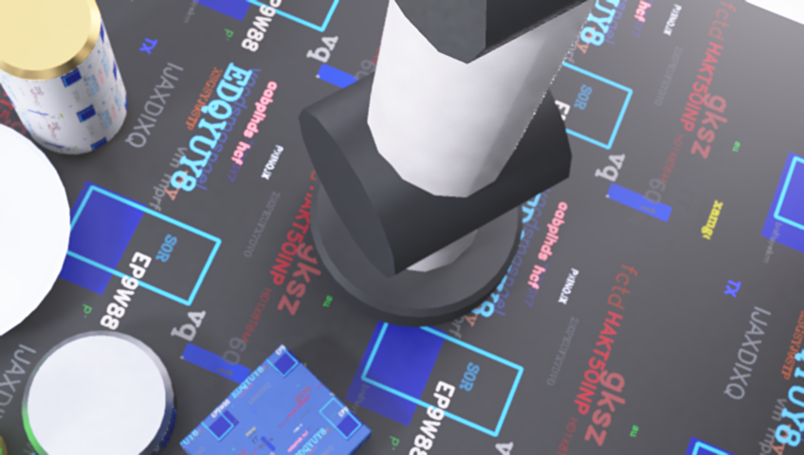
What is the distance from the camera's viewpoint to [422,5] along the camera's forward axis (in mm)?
414

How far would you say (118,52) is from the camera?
845mm

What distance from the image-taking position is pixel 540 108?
0.651 m

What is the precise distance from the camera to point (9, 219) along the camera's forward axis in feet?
2.632

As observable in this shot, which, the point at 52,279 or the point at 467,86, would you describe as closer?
the point at 467,86

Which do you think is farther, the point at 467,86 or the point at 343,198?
the point at 343,198

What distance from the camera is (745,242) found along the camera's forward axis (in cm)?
83.5

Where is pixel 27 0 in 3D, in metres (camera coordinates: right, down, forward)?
(-0.206, -0.125, 0.719)

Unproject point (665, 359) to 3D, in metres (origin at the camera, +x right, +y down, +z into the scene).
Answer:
(0.163, 0.082, 0.808)

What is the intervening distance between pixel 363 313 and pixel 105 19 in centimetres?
26.0

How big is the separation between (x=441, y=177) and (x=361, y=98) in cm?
6.8

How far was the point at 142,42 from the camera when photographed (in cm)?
84.9

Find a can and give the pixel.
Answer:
(100, 398)

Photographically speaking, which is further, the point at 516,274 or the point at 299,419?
the point at 516,274

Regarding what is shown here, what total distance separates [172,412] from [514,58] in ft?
1.193

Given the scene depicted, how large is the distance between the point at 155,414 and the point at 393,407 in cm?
14.3

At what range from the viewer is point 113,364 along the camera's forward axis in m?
0.748

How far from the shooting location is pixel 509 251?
0.786 metres
